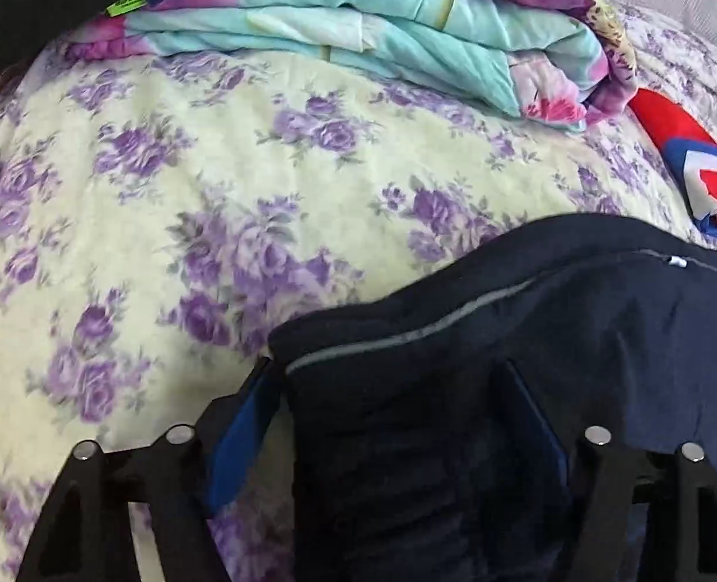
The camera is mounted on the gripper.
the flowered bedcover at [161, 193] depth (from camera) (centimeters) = 13.2
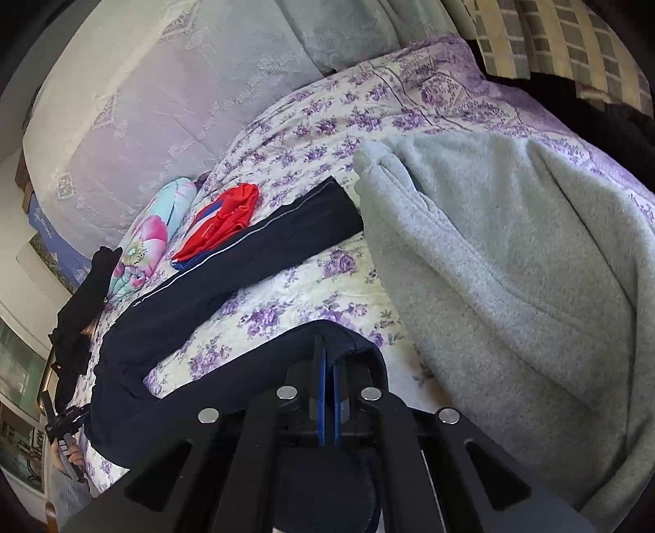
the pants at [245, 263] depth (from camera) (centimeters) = 36.2
